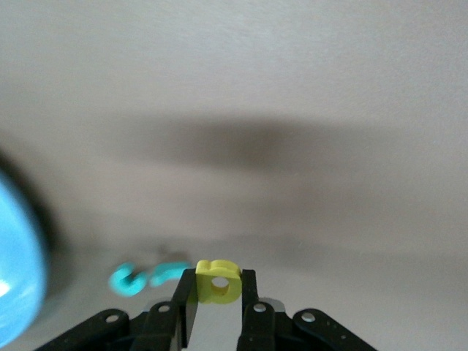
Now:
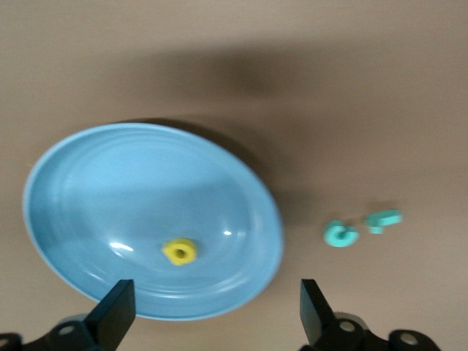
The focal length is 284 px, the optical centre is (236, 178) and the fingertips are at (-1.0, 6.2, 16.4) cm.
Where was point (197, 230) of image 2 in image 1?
out of view
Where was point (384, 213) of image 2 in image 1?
[171, 264]
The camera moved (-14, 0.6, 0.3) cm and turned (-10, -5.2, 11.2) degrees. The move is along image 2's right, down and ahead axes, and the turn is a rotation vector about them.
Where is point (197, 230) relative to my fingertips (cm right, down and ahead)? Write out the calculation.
Match in image 1: out of view, so can't triangulate
Estimated depth ≈ 24.2 cm
Right of the camera = (x - centre x) × depth / focal length = (197 - 236) × 24.2 / 284 = -3.3 cm
Down from the camera = (y - centre y) × depth / focal length = (230 - 178) × 24.2 / 284 = 4.4 cm
From the fingertips = (right, down, depth) - fingertips = (-3.3, 4.4, 24.2) - (-1.0, 6.2, 16.4) = (-2.3, -1.8, 7.8) cm
Between the fingers? no
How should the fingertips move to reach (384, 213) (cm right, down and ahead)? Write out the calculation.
Match in image 1: (171, 264)
Lens distortion: small
Without the rotation = (171, 264) rotated by (10, 5.2, -11.2) degrees = (212, 219)
Disparity in x = 212 - 384 = -172 px
Pixels from centre = 212 - 236 = -24 px
Depth = (focal length × move right - pixels from centre × move ahead) / disparity = (284 × (-14) - (-24) × 0.3) / (-172) = (-3976 - (-7.2)) / (-172) = -3968.8 / (-172) = 23.1 cm
Right of the camera ≈ 12.2 cm
Down from the camera ≈ 2.8 cm
From the fingertips = (right, down, depth) - fingertips = (12.2, 2.8, 23.1) - (-1.0, 6.2, 16.4) = (13.2, -3.4, 6.7) cm
Between the fingers? no
